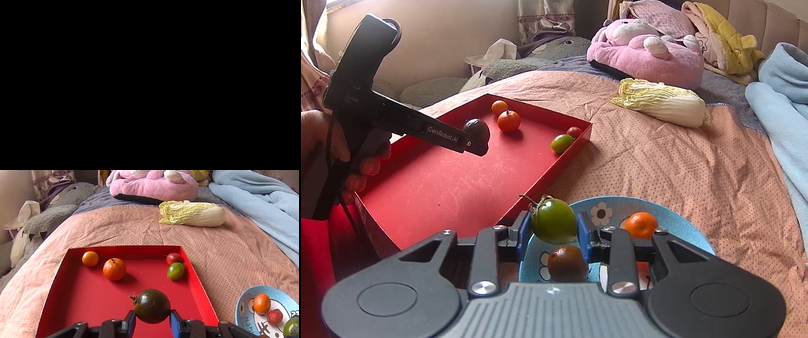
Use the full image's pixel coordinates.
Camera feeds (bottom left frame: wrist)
Operator: distance from camera to the dark round tomato at (152, 305)? Round it.
Robot: Roughly 0.14 m.
Operator: Any idea how wide the dark round tomato at (152, 305) is? Round it.
Robot: Roughly 0.03 m.
Operator: What's the depth of the shallow red tray at (199, 284) in this frame? Round it.
Robot: Roughly 0.24 m.
Operator: Using depth, how far is the shallow red tray at (199, 284) from the dark round tomato at (152, 305)? Round it.
Robot: Roughly 0.13 m.
